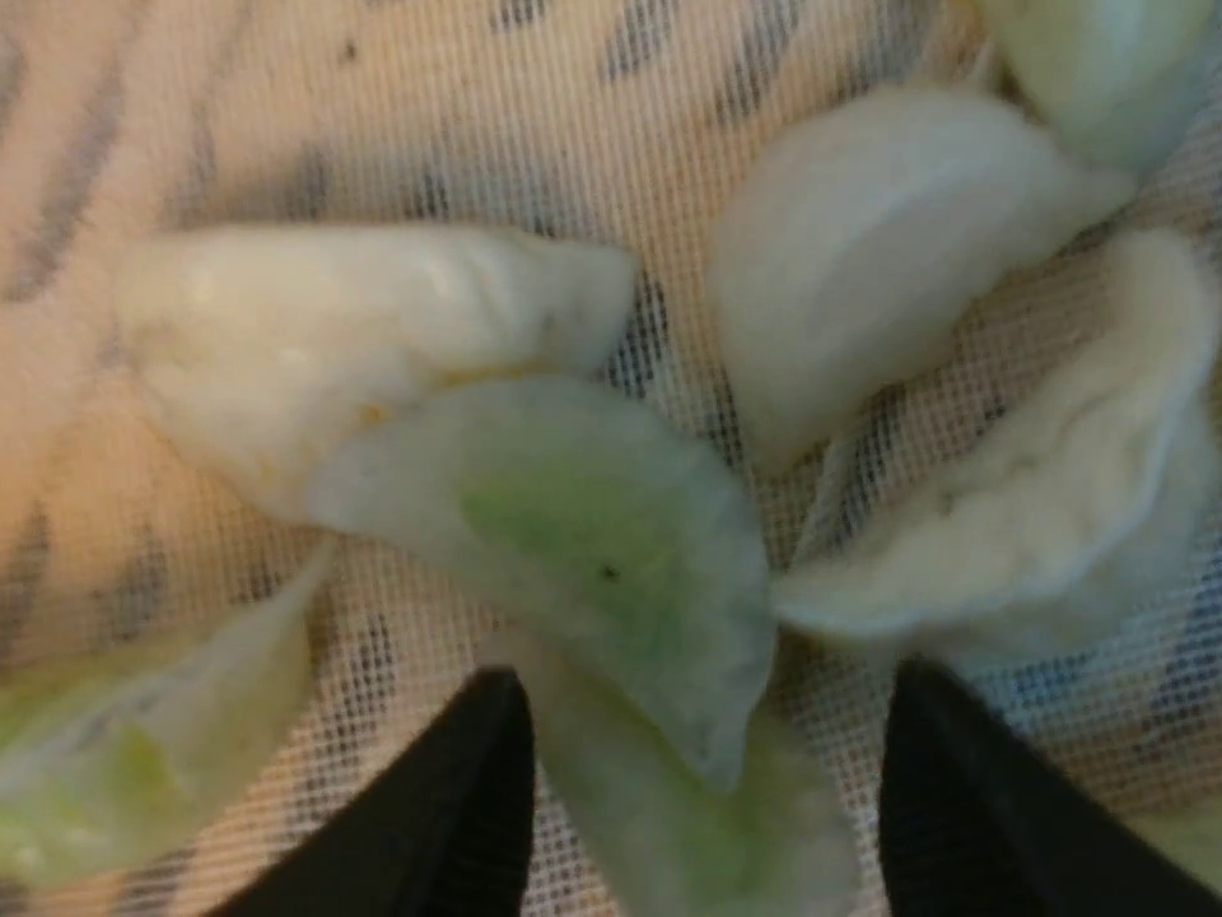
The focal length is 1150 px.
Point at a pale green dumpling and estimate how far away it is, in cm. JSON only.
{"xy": [528, 482], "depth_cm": 10.6}
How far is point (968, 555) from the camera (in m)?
0.10
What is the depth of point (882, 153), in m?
0.10
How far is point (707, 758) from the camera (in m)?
0.10
